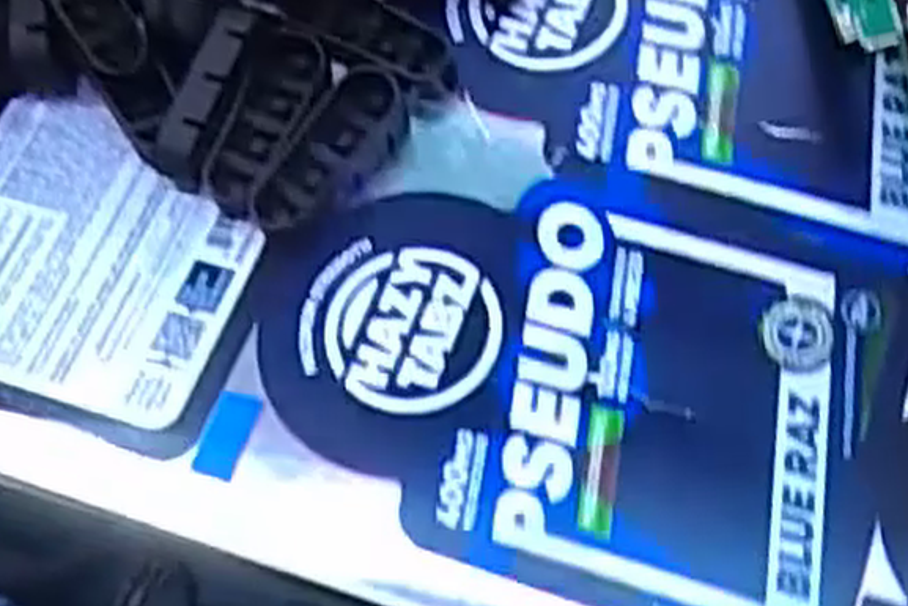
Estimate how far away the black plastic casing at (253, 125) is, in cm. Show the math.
Opposite edges: (277, 18), (184, 188)
Actual size ~ 4.7 cm
Apparent size = sqrt((277 - 184)**2 + (188 - 18)**2) = 194 px
Focal length ~ 1250 px
Distance = focal length * actual size / apparent size = 1250 * 4.7 / 194 = 30.3 cm
